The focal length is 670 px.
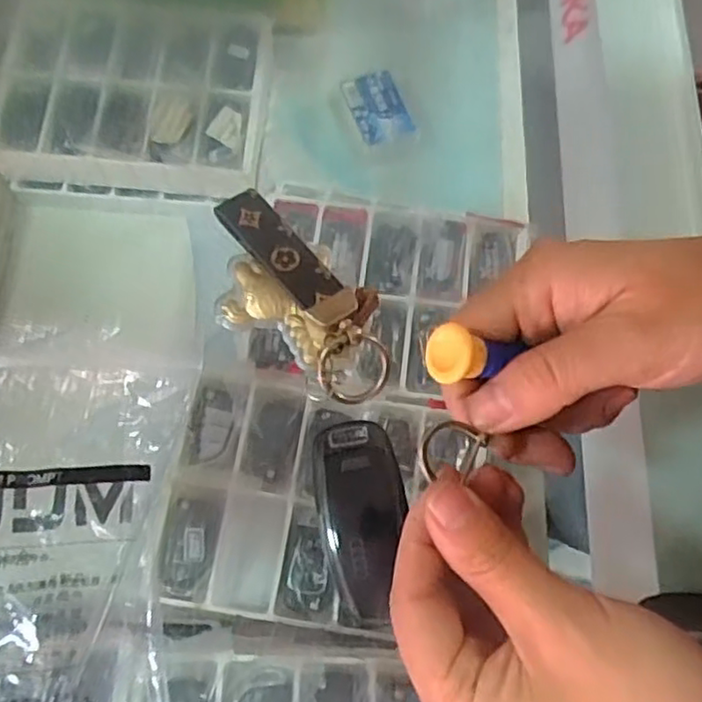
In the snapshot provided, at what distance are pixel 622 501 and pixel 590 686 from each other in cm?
14.5

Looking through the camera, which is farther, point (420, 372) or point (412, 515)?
point (420, 372)

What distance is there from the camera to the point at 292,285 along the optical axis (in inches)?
11.44

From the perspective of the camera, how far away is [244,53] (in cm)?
64.1

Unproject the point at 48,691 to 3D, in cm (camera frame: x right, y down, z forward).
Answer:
(-10.6, 11.9, 23.5)

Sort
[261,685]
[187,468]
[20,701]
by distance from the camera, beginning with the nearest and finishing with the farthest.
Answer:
1. [20,701]
2. [261,685]
3. [187,468]

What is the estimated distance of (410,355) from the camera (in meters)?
0.577

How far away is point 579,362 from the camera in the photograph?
0.631 ft

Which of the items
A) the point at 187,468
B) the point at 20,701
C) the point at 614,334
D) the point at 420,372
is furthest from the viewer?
the point at 420,372

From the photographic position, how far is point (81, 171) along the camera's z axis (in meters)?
0.603

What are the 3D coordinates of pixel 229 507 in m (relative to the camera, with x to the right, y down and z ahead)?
(-0.091, 0.117, 0.502)

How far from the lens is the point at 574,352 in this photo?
19.4 centimetres

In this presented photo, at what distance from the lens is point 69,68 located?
0.607 meters

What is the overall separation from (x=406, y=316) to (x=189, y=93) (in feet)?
0.941

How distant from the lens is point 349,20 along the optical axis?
2.375ft

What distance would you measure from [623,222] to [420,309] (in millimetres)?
176

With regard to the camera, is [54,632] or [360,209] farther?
[360,209]

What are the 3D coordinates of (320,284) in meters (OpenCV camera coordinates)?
(-0.013, -0.029, 0.290)

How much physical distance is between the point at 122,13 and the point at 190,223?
0.647 feet

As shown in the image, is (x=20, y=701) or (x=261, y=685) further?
(x=261, y=685)

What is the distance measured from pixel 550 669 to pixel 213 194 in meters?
0.543

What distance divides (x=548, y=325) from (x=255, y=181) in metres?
0.470

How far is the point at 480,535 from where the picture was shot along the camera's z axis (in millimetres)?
191
